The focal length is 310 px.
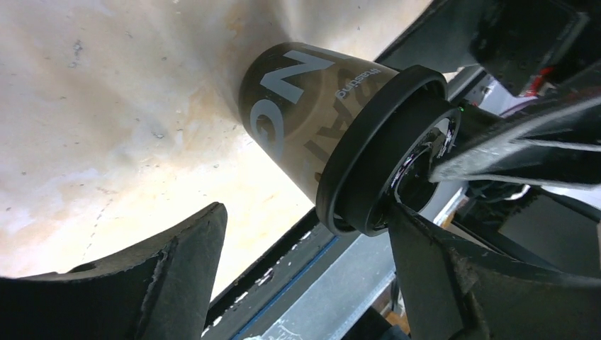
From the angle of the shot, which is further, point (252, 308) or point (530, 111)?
point (252, 308)

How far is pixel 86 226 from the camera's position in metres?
0.160

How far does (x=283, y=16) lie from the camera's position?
0.576 ft

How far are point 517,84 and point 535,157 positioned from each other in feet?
0.195

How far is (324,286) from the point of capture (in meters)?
0.464

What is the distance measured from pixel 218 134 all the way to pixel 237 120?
14mm

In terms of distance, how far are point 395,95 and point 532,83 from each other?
0.109 m

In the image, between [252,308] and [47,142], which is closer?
[47,142]

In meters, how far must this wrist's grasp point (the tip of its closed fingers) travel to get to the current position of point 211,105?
0.081

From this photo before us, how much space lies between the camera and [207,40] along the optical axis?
0.500ft

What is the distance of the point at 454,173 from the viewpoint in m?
0.138

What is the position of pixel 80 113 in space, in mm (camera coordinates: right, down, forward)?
(-98, -24, 131)

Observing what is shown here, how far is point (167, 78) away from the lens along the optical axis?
0.489 ft

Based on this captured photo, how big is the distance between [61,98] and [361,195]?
5.03 inches

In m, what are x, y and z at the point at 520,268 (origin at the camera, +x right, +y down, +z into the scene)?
(0.051, 0.024, 0.072)

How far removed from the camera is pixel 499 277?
0.064 m

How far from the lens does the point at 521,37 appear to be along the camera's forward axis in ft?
0.549

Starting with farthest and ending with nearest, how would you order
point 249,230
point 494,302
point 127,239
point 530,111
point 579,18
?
point 249,230 > point 127,239 > point 579,18 > point 530,111 > point 494,302

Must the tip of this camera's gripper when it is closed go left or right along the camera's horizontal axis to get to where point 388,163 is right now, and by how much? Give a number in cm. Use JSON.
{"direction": "right", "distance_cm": 3.1}

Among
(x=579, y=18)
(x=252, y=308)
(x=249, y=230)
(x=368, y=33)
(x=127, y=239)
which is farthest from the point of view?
(x=252, y=308)

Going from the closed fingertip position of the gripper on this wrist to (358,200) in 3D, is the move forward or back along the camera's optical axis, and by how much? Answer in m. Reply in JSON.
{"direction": "back", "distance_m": 0.028}

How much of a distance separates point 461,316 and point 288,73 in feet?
0.413

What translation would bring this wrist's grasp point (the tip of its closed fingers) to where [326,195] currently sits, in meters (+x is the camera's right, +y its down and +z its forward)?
(0.008, -0.009, -0.026)

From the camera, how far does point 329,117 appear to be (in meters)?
0.128

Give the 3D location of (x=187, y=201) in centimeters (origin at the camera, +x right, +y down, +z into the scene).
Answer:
(-7.7, 2.1, 20.0)

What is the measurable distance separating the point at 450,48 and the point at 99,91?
0.191 m

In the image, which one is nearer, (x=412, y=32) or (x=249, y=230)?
(x=412, y=32)
